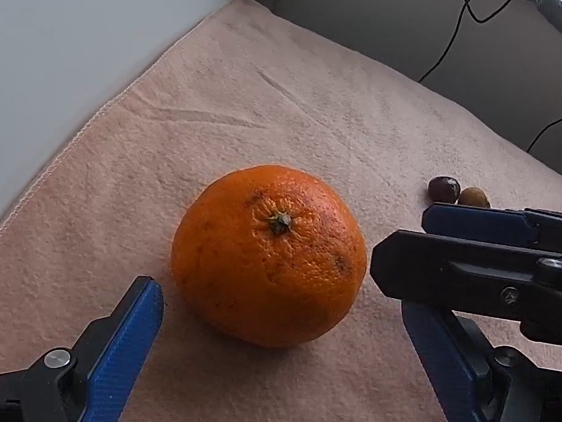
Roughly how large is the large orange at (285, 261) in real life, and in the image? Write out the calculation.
True size ≈ 6.8 cm
Opposite edges: (181, 219), (357, 290)
Apparent size = sqrt((357 - 181)^2 + (290 - 219)^2) = 190 px
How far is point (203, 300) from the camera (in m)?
0.120
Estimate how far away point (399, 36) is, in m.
0.493
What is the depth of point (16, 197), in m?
0.132
